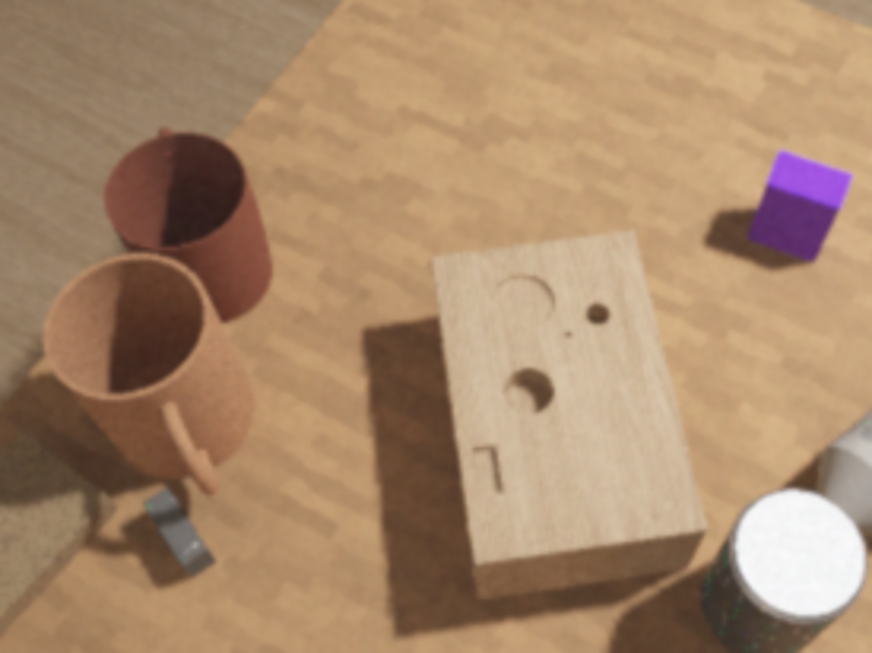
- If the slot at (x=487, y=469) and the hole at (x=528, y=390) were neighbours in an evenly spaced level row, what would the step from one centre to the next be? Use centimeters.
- 6 cm
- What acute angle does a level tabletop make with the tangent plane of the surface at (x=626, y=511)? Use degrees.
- 0°
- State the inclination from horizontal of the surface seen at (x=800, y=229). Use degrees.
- 90°
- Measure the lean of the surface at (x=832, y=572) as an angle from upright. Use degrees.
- 90°
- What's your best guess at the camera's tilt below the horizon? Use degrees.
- 61°
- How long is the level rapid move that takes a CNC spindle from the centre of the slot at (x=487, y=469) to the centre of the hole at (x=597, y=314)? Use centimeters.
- 12 cm
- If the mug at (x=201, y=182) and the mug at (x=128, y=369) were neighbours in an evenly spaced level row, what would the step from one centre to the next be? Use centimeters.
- 11 cm
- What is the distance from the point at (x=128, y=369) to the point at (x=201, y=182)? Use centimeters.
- 14 cm
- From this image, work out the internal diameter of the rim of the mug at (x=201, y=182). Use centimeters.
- 9 cm
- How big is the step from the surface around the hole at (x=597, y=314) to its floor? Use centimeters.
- 2 cm
